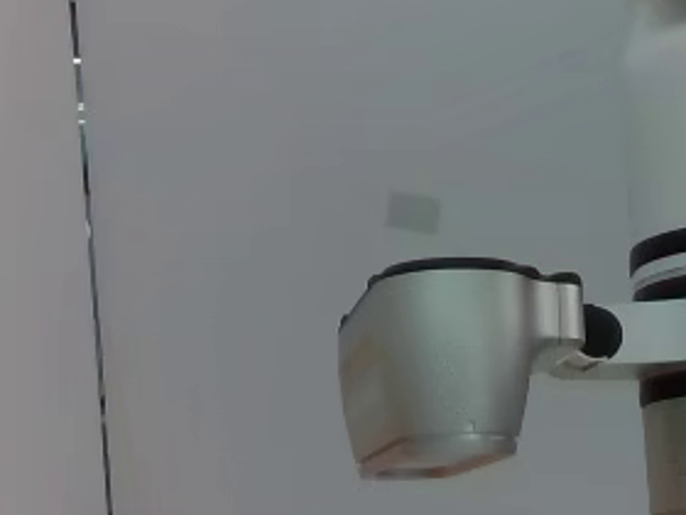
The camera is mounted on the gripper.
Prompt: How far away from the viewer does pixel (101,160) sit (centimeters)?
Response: approximately 88.2 cm

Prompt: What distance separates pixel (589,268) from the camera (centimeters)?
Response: approximately 78.3 cm

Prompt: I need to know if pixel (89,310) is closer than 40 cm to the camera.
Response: no

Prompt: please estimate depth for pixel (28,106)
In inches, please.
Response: approximately 33.0 in

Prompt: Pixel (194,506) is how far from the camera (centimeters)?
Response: approximately 86.0 cm

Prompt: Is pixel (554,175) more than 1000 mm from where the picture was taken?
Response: no

